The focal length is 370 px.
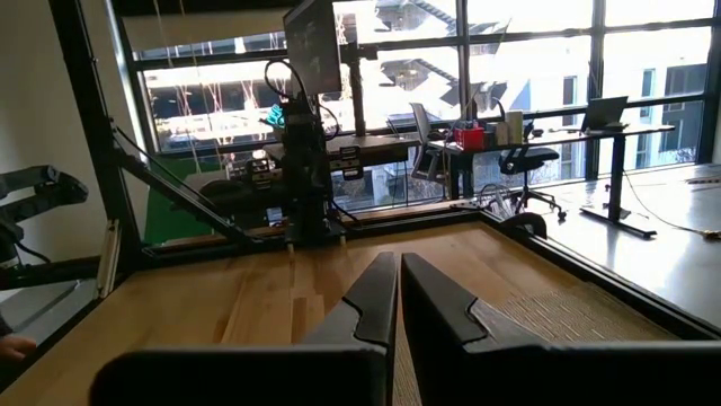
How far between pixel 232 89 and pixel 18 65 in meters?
1.435

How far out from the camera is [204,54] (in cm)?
311.0

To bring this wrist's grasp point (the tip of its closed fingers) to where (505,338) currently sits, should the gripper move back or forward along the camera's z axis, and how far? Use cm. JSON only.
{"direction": "back", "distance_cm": 5.0}

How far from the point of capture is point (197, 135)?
3307 mm

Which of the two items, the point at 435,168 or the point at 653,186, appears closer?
the point at 435,168

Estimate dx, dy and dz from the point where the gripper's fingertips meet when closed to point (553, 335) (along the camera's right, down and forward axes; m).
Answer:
(0.197, 0.128, 0.294)

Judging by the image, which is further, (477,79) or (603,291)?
(477,79)

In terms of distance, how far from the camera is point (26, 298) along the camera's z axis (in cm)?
65.7

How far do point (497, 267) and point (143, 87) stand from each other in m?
3.545

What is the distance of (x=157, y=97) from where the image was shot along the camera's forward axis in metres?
3.197

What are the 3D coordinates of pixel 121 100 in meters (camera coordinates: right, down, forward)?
(-2.034, -0.854, 2.974)

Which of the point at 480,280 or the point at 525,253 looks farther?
the point at 525,253

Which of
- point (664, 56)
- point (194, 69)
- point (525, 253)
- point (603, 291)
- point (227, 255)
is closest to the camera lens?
point (603, 291)

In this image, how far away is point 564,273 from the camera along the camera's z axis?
21.10 inches

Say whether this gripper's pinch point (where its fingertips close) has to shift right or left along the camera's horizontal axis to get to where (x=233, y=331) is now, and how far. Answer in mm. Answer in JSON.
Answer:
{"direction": "left", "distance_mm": 185}

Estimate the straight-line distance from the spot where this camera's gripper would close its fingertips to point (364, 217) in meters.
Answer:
0.747

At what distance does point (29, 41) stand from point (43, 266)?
2.810m

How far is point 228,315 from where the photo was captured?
0.517m

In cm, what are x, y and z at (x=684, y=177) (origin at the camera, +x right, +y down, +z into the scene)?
(315.6, -26.8, 358.8)

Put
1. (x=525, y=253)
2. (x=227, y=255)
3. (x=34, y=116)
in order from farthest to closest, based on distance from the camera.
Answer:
(x=34, y=116) > (x=227, y=255) > (x=525, y=253)

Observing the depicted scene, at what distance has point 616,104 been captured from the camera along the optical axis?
2580mm

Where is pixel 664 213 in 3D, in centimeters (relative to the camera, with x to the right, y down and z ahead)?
(238.9, 7.4, 290.1)

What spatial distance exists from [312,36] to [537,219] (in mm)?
976

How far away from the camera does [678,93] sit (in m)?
3.607

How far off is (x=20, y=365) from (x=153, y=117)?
10.877 ft

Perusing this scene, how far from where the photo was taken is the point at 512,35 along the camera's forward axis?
3.359 meters

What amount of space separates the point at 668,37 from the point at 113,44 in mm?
4961
